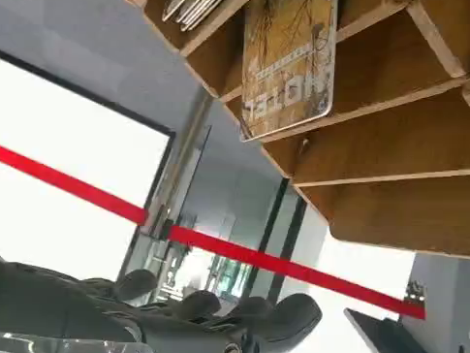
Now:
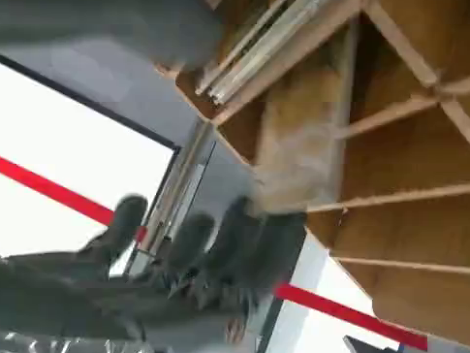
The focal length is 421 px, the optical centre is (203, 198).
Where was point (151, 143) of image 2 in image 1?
[147, 130]
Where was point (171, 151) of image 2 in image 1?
[167, 137]
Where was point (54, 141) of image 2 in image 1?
[50, 131]
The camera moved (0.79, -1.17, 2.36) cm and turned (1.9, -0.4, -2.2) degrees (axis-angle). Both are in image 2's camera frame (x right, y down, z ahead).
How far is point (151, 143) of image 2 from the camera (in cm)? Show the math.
In image 1: (147, 130)
Lens distortion: small
Without the rotation = (147, 130) rotated by (-1.9, 0.4, 2.2) degrees = (153, 142)
Parallax in x = 153 - 151 = 2 px, too small to triangulate
Estimated depth ≈ 294.2 cm
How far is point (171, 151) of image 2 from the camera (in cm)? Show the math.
In image 1: (167, 137)
Lens distortion: small
Without the rotation = (167, 137) rotated by (-1.9, 0.4, 2.2) degrees = (172, 150)
Parallax in x = 172 - 171 = 1 px, too small to triangulate
Estimated depth ≈ 298.5 cm
